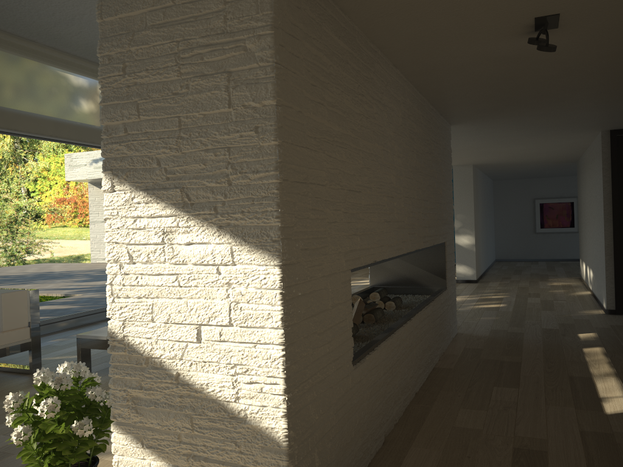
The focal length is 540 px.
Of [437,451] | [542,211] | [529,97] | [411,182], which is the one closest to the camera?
[437,451]

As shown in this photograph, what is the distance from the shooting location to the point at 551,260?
41.1 feet

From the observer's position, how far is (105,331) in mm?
4137

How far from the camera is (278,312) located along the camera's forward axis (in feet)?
5.41

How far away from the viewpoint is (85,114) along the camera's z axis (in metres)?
6.19

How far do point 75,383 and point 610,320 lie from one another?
5138mm

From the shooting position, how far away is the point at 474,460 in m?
2.40

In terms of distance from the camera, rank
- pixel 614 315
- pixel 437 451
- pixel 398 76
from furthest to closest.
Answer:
pixel 614 315 > pixel 398 76 > pixel 437 451

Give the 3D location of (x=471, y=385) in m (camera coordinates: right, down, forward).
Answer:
(1.03, 1.02, 3.47)

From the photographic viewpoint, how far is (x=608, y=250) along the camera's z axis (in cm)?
572

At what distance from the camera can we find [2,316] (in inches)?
152

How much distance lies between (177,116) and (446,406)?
7.47 ft

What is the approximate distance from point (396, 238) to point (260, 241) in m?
1.44

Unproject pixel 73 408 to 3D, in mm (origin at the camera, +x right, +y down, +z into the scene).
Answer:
(-924, 708, 2094)

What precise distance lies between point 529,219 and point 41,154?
10651 mm

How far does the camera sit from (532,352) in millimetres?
4261

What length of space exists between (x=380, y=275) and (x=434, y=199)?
1.03 m

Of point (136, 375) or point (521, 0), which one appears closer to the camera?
point (136, 375)

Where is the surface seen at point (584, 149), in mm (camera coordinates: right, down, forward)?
(3725, -1047, 7365)

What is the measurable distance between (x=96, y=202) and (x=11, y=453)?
13.6 ft

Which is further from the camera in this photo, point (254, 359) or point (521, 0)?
point (521, 0)

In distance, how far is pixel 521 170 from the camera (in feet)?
34.0

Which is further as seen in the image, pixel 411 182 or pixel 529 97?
pixel 529 97
